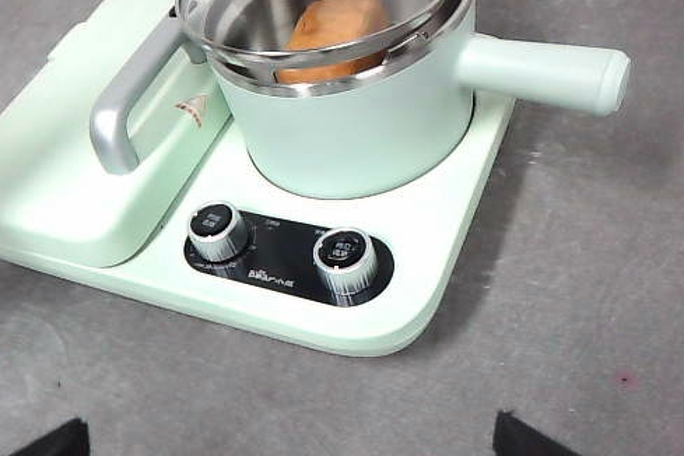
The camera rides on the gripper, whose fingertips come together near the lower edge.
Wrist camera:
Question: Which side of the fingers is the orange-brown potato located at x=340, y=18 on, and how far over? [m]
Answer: That's 0.027 m right.

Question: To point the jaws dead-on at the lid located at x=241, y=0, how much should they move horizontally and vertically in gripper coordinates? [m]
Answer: It's 0.030 m left and 0.095 m up.

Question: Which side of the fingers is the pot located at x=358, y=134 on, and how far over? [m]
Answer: That's 0.037 m right.

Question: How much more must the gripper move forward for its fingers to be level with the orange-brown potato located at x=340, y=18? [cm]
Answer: That'd be 27.8 cm.

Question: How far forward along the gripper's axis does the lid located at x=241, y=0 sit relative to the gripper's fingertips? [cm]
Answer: Around 31.5 cm to go.

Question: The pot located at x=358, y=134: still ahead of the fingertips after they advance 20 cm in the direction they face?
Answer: yes

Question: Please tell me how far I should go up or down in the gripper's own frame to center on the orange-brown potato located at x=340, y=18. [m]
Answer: The gripper should go 0.084 m up.

